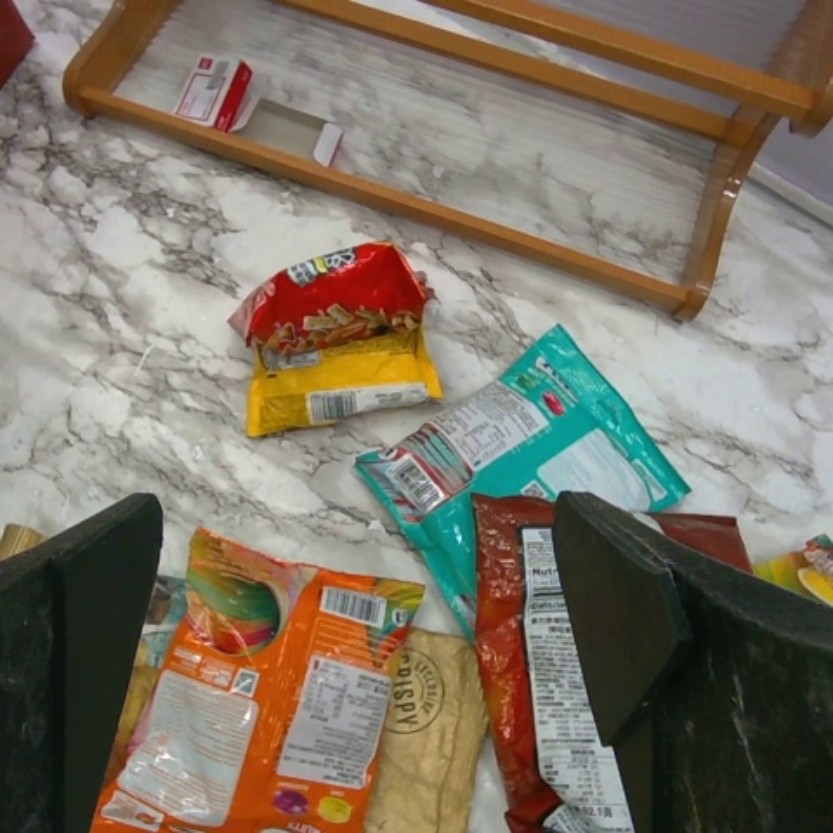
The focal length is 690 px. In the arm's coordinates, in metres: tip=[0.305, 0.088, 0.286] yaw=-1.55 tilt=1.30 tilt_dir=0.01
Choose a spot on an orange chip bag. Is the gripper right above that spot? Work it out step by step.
Orange chip bag: at (255, 738)
Going straight down, the gripper lands at: (354, 633)
Offset right in the image ≈ -0.048 m
Offset up in the image ≈ -0.051 m
Image right, in the arm's axes = (cos(yaw), sin(yaw)) = (cos(-1.55), sin(-1.55)) = (0.021, -1.000)
Image up, in the arm's axes = (-sin(yaw), cos(yaw)) = (1.000, 0.021)
Move = offset right × image right + offset up × image up = -0.048 × (0.021, -1.000) + (-0.051) × (1.000, 0.021) = (-0.052, 0.047) m
Goal = tip + move = (0.305, 0.088) + (-0.052, 0.047) = (0.253, 0.135) m
Distance to move = √((-0.052)² + 0.047²) = 0.070 m
Lined up (within 0.02 m)? 0.070 ≥ 0.02, so no
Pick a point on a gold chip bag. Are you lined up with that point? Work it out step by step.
Gold chip bag: at (432, 736)
Going straight down, the gripper lands at: (354, 633)
Offset right in the image ≈ 0.044 m
Offset up in the image ≈ -0.053 m
Image right, in the arm's axes = (cos(yaw), sin(yaw)) = (cos(-1.55), sin(-1.55)) = (0.021, -1.000)
Image up, in the arm's axes = (-sin(yaw), cos(yaw)) = (1.000, 0.021)
Move = offset right × image right + offset up × image up = 0.044 × (0.021, -1.000) + (-0.053) × (1.000, 0.021) = (-0.052, -0.045) m
Goal = tip + move = (0.305, 0.088) + (-0.052, -0.045) = (0.253, 0.043) m
Distance to move = √((-0.052)² + (-0.045)²) = 0.069 m
Lined up (within 0.02 m)? 0.069 ≥ 0.02, so no
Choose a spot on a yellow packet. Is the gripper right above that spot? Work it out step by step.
Yellow packet: at (325, 386)
Going straight down, the gripper lands at: (354, 633)
Offset right in the image ≈ -0.019 m
Offset up in the image ≈ 0.148 m
Image right, in the arm's axes = (cos(yaw), sin(yaw)) = (cos(-1.55), sin(-1.55)) = (0.021, -1.000)
Image up, in the arm's axes = (-sin(yaw), cos(yaw)) = (1.000, 0.021)
Move = offset right × image right + offset up × image up = -0.019 × (0.021, -1.000) + 0.148 × (1.000, 0.021) = (0.148, 0.022) m
Goal = tip + move = (0.305, 0.088) + (0.148, 0.022) = (0.453, 0.110) m
Distance to move = √(0.148² + 0.022²) = 0.150 m
Lined up (within 0.02 m)? 0.150 ≥ 0.02, so no
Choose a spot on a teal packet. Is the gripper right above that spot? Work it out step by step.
Teal packet: at (549, 429)
Going straight down, the gripper lands at: (354, 633)
Offset right in the image ≈ 0.118 m
Offset up in the image ≈ 0.119 m
Image right, in the arm's axes = (cos(yaw), sin(yaw)) = (cos(-1.55), sin(-1.55)) = (0.021, -1.000)
Image up, in the arm's axes = (-sin(yaw), cos(yaw)) = (1.000, 0.021)
Move = offset right × image right + offset up × image up = 0.118 × (0.021, -1.000) + 0.119 × (1.000, 0.021) = (0.121, -0.116) m
Goal = tip + move = (0.305, 0.088) + (0.121, -0.116) = (0.426, -0.028) m
Distance to move = √(0.121² + (-0.116)²) = 0.168 m
Lined up (within 0.02 m)? 0.168 ≥ 0.02, so no
